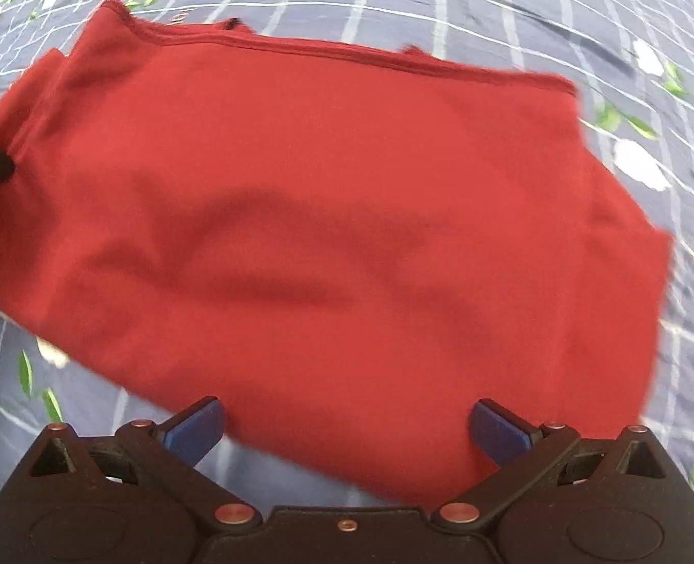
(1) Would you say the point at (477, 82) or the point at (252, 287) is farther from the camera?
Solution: point at (477, 82)
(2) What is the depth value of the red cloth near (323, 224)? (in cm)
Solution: 19
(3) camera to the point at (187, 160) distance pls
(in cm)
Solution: 20
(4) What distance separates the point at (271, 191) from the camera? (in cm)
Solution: 20
